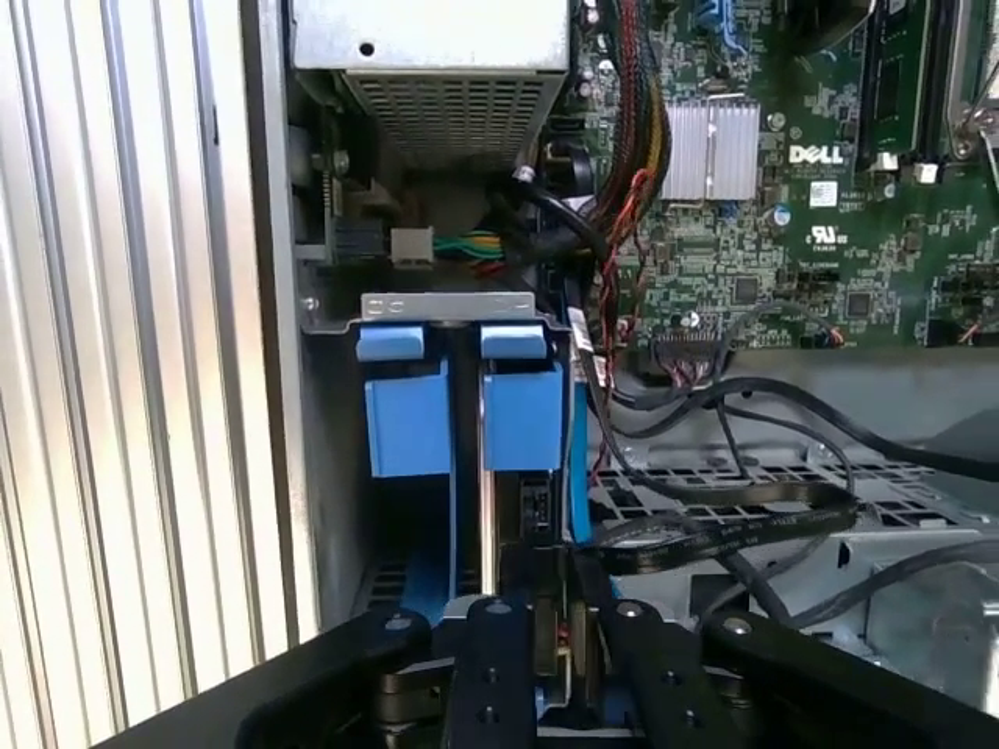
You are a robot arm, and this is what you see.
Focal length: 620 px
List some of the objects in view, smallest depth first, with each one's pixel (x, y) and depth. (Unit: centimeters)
- silver heatsink: [450, 83], 14.7 cm
- black cable: [589, 236], 21.6 cm
- black cable: [884, 578], 22.0 cm
- multicolored wire bundle: [642, 153], 22.0 cm
- multicolored wire bundle: [479, 245], 22.7 cm
- silver heatsink: [715, 142], 28.1 cm
- green motherboard: [857, 216], 29.6 cm
- black cable: [728, 339], 29.7 cm
- black cable: [651, 400], 29.8 cm
- corrugated metal panel: [141, 567], 32.4 cm

